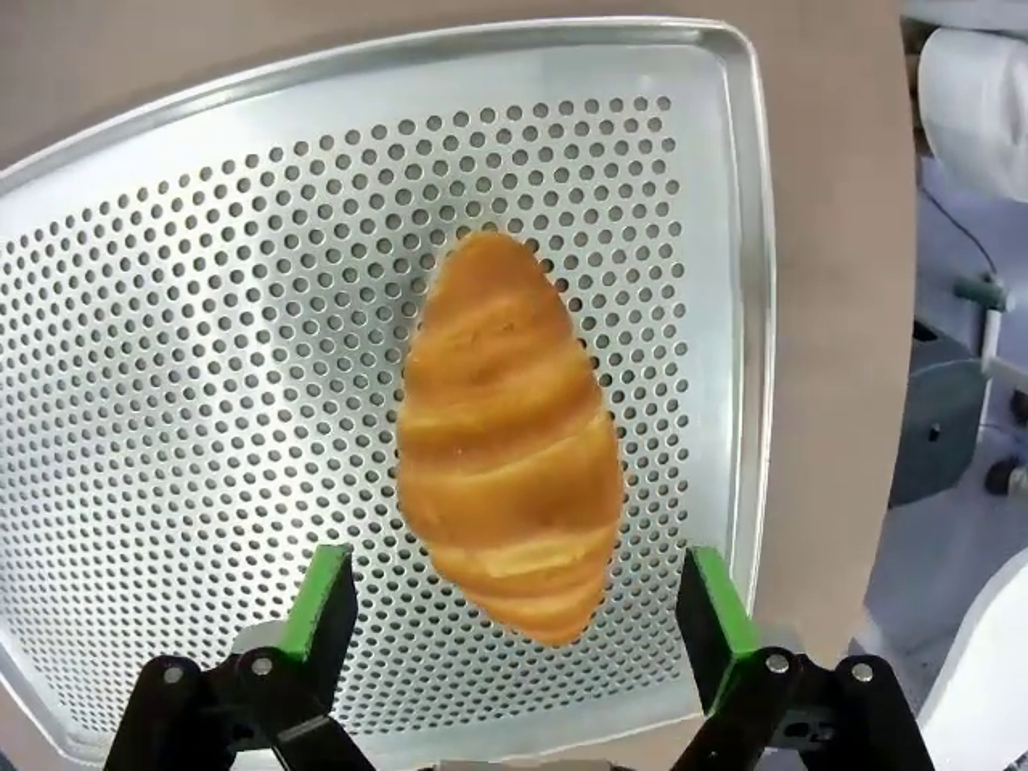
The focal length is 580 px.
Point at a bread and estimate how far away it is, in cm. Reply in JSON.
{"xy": [508, 458], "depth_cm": 15.4}
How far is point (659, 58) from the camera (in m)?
0.160
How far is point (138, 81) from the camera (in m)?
0.142
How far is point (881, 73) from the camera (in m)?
0.169
